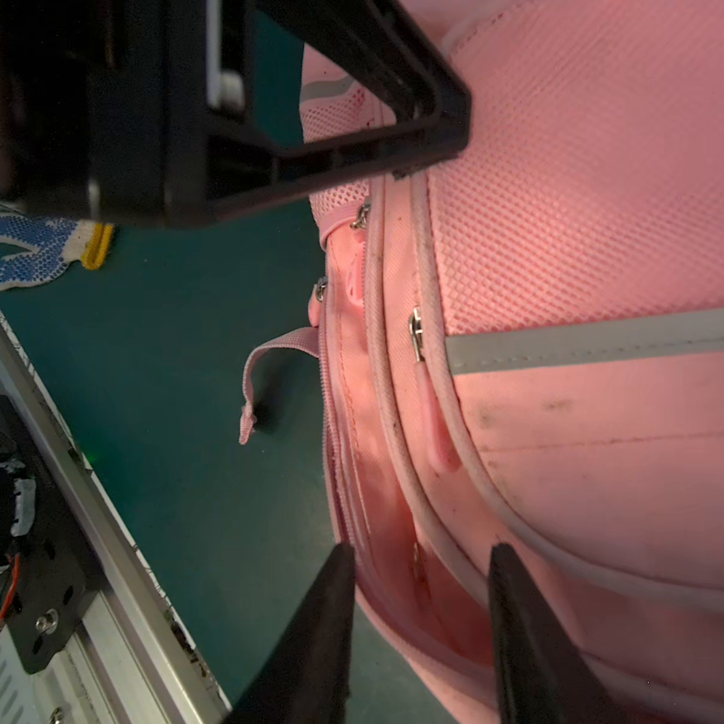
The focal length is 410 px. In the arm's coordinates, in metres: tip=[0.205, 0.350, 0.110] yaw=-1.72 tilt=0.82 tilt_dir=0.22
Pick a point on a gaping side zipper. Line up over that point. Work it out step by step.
Gaping side zipper: pixel (345, 439)
Where the gripper would land: (461, 567)
Gap right in the image ≈ -0.040 m
Gap up in the image ≈ 0.035 m
Image right, in the arm's axes = (cos(yaw), sin(yaw)) = (cos(-1.72), sin(-1.72)) = (-0.149, -0.989)
Image up, in the arm's axes = (-sin(yaw), cos(yaw)) = (0.989, -0.149)
Move = gap right × image right + gap up × image up = -0.040 × (-0.149, -0.989) + 0.035 × (0.989, -0.149) = (0.041, 0.034) m
Target = tip + move = (0.205, 0.350) + (0.041, 0.034) = (0.246, 0.384) m
Distance to move = √(0.041² + 0.034²) = 0.053 m
Lined up to begin with (within 0.02 m)? 0.053 ≥ 0.02, so no
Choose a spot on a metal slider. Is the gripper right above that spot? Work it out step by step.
Metal slider: pixel (416, 325)
Where the gripper would land: (461, 567)
Gap right in the image ≈ -0.004 m
Gap up in the image ≈ 0.062 m
Image right, in the arm's axes = (cos(yaw), sin(yaw)) = (cos(-1.72), sin(-1.72)) = (-0.149, -0.989)
Image up, in the arm's axes = (-sin(yaw), cos(yaw)) = (0.989, -0.149)
Move = gap right × image right + gap up × image up = -0.004 × (-0.149, -0.989) + 0.062 × (0.989, -0.149) = (0.062, -0.005) m
Target = tip + move = (0.205, 0.350) + (0.062, -0.005) = (0.267, 0.345) m
Distance to move = √(0.062² + (-0.005)²) = 0.062 m
Lined up (within 0.02 m)? 0.062 ≥ 0.02, so no
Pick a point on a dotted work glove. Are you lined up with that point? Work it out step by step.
Dotted work glove: pixel (40, 251)
Where the gripper would land: (461, 567)
Gap right in the image ≈ -0.384 m
Gap up in the image ≈ 0.198 m
Image right, in the arm's axes = (cos(yaw), sin(yaw)) = (cos(-1.72), sin(-1.72)) = (-0.149, -0.989)
Image up, in the arm's axes = (-sin(yaw), cos(yaw)) = (0.989, -0.149)
Move = gap right × image right + gap up × image up = -0.384 × (-0.149, -0.989) + 0.198 × (0.989, -0.149) = (0.253, 0.350) m
Target = tip + move = (0.205, 0.350) + (0.253, 0.350) = (0.458, 0.700) m
Distance to move = √(0.253² + 0.350²) = 0.432 m
Lined up (within 0.02 m)? 0.432 ≥ 0.02, so no
